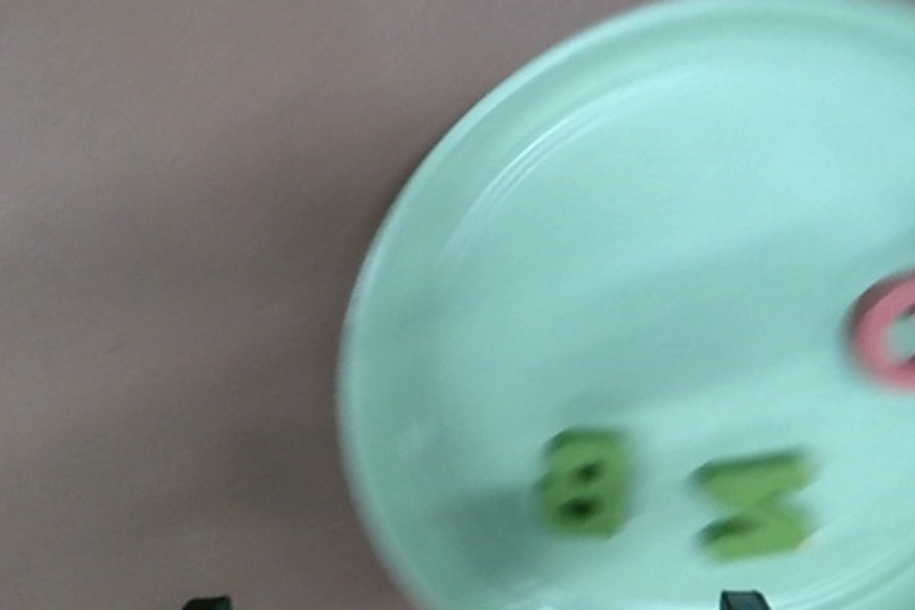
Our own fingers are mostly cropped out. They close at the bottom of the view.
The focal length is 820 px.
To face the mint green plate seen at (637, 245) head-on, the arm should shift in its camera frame up.
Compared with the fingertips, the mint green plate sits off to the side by 39 mm right.
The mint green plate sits 216 mm from the camera.
